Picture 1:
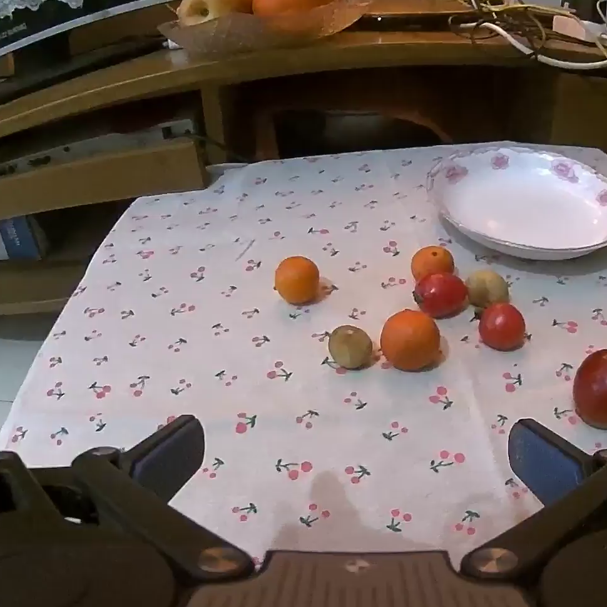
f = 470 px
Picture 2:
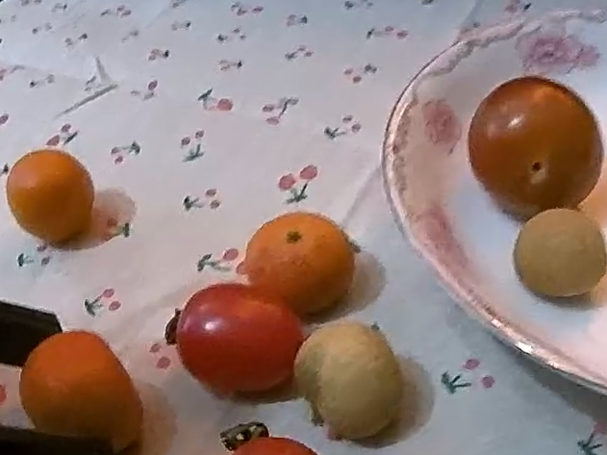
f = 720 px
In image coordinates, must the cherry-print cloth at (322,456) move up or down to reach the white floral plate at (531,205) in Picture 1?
Up
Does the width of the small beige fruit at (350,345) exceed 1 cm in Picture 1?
Yes
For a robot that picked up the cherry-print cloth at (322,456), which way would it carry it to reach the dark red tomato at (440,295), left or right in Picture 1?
Right
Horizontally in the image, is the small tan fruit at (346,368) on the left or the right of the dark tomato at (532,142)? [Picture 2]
Left
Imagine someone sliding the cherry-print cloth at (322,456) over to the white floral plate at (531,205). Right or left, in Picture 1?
Right
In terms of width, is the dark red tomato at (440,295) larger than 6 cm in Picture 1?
No
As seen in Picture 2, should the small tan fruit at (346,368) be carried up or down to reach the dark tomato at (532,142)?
Up
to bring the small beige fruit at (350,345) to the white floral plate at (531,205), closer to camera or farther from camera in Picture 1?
Farther
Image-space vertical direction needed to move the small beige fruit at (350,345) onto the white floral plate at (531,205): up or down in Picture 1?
Up
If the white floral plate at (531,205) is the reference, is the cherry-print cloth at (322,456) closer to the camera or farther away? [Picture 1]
Closer
